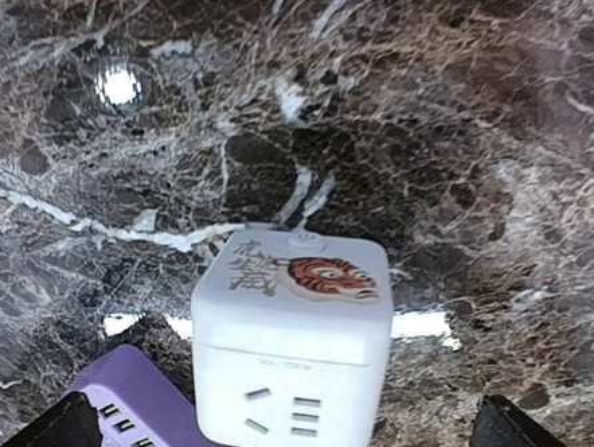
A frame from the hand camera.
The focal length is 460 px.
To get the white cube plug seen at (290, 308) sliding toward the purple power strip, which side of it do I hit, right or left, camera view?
right
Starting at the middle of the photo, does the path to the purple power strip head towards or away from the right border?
away from
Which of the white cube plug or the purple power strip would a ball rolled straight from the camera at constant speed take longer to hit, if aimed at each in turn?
the purple power strip
